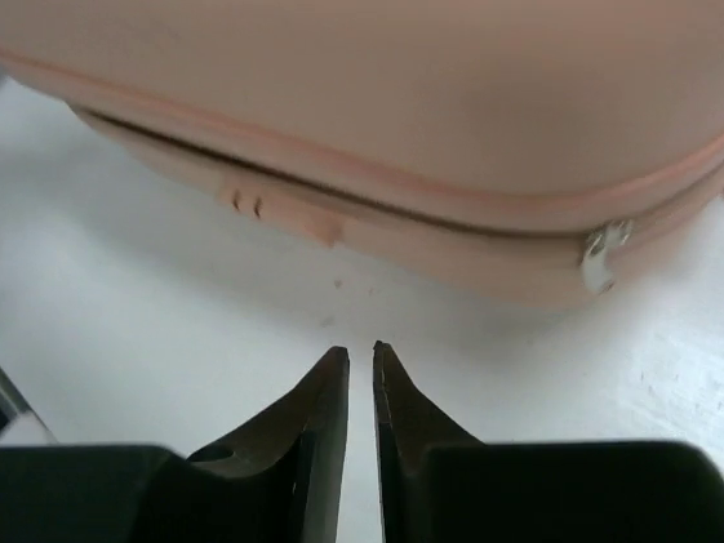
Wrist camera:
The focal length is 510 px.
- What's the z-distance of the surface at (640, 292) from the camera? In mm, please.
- Around 267 millimeters.
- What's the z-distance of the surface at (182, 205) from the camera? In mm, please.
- Around 408 millimeters.
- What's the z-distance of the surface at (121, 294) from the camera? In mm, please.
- Around 387 millimeters.
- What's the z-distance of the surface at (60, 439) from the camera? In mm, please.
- Around 349 millimeters.
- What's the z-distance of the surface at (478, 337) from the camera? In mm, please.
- Around 285 millimeters.
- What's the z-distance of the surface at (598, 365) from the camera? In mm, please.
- Around 258 millimeters.
